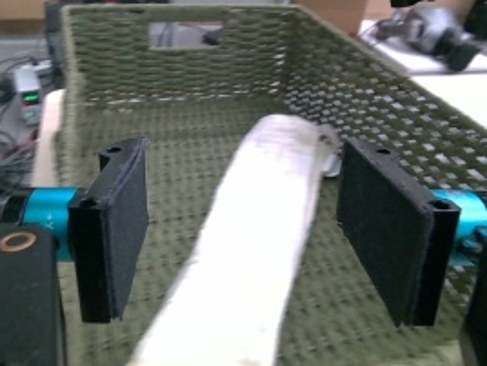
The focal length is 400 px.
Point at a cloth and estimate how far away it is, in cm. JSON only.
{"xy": [275, 177], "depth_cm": 33.5}
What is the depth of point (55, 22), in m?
1.531
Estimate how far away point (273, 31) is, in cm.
46.0
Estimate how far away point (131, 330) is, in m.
0.242
